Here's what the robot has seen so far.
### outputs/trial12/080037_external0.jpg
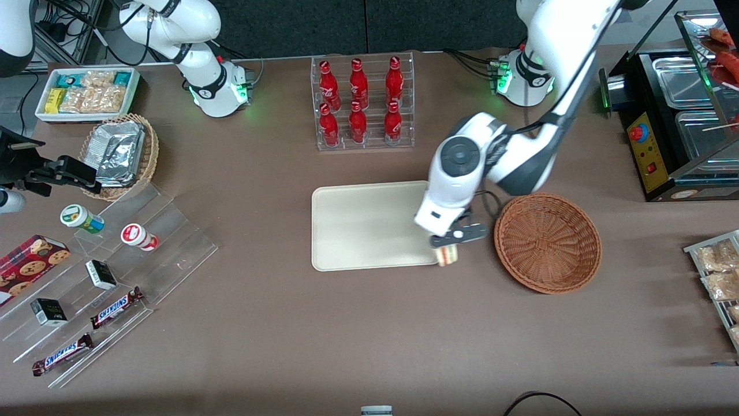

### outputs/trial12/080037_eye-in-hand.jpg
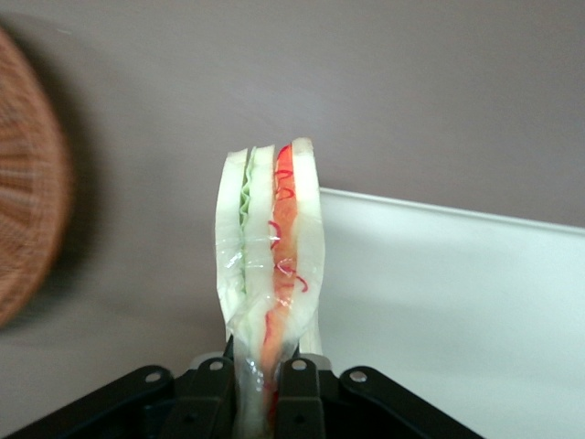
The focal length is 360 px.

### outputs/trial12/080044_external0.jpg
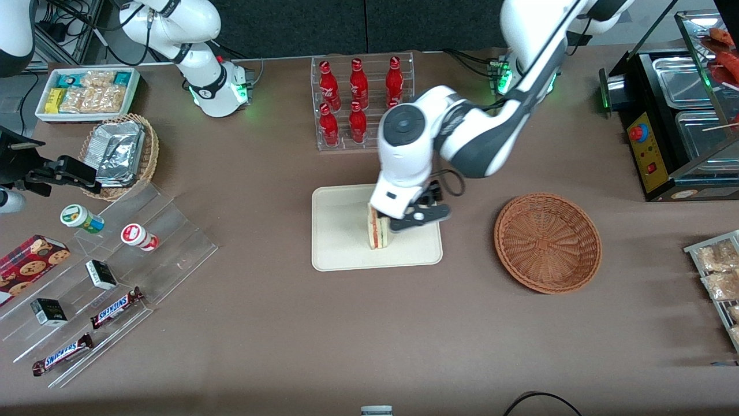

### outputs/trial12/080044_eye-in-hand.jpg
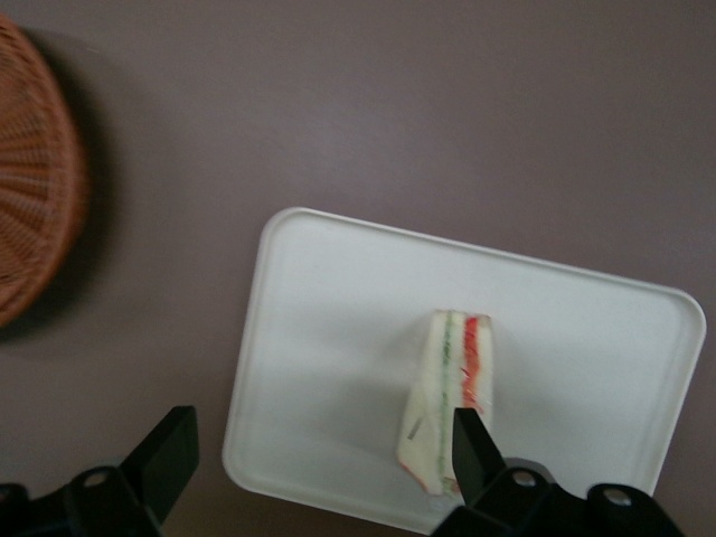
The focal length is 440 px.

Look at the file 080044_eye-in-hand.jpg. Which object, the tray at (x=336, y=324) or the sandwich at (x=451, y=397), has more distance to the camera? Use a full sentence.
Of the tray at (x=336, y=324) and the sandwich at (x=451, y=397), the more distant from the viewpoint is the tray.
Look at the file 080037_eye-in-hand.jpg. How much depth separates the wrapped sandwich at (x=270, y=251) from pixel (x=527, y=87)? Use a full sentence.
Measured from the camera, pixel (x=527, y=87) sits behind the wrapped sandwich at (x=270, y=251) by 5.1 inches.
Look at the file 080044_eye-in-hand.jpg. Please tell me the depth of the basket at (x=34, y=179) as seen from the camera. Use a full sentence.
The basket at (x=34, y=179) has a depth from the camera of 14.7 inches.
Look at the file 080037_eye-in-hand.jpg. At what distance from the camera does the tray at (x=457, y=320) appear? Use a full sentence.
The picture puts the tray at (x=457, y=320) at a depth of 12.4 inches.
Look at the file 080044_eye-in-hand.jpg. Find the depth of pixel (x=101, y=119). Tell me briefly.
Pixel (x=101, y=119) appears at a camera distance of 14.9 inches.
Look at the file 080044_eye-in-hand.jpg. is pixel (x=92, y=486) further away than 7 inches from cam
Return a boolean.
False
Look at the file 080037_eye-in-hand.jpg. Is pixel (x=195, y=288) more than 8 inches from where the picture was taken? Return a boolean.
True
